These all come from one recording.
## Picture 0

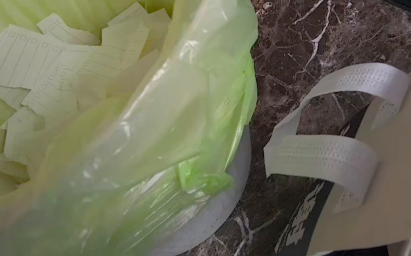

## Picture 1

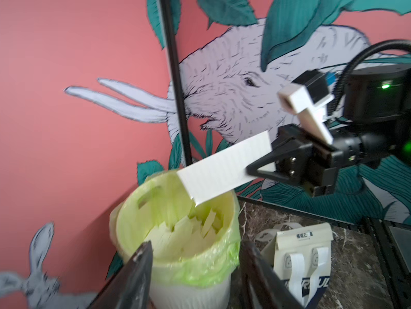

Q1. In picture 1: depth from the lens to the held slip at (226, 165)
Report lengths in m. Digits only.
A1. 0.259

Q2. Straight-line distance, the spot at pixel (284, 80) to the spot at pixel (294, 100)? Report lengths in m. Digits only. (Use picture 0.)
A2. 0.035

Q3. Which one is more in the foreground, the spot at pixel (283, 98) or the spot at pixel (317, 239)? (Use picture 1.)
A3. spot at pixel (283, 98)

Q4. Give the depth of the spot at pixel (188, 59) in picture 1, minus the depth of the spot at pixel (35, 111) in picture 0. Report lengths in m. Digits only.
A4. 0.353

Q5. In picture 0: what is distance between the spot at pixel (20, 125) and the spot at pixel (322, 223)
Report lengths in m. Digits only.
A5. 0.296

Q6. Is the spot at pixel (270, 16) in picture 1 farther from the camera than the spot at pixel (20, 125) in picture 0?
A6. Yes.

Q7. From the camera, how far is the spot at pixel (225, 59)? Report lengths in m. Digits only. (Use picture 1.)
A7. 0.643

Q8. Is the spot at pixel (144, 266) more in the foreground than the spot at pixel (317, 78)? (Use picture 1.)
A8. Yes.

